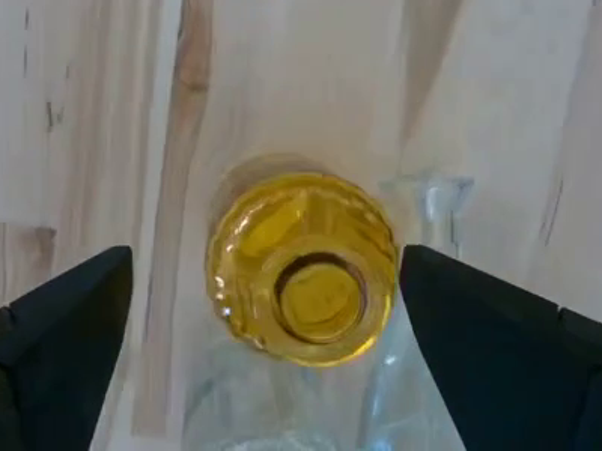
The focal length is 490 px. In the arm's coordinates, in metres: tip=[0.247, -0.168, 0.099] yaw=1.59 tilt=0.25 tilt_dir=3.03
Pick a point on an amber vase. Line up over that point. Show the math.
Amber vase: pixel (304, 271)
Going straight down, the gripper lands at: (261, 241)
Offset right in the image ~ 0.012 m
Offset up in the image ~ -0.008 m
Image right, in the arm's axes = (cos(yaw), sin(yaw)) = (cos(1.59), sin(1.59)) = (-0.019, 1.000)
Image up, in the arm's axes = (-sin(yaw), cos(yaw)) = (-1.000, -0.019)
Move = offset right * image right + offset up * image up = 0.012 * (-0.019, 1.000) + (-0.008) * (-1.000, -0.019) = (0.008, 0.012) m
Target = tip + move = (0.247, -0.168) + (0.008, 0.012) = (0.255, -0.156) m
Length of the move = sqrt(0.008**2 + 0.012**2) = 0.014 m
Already lined up (within 0.02 m)? 0.014 < 0.02, so yes
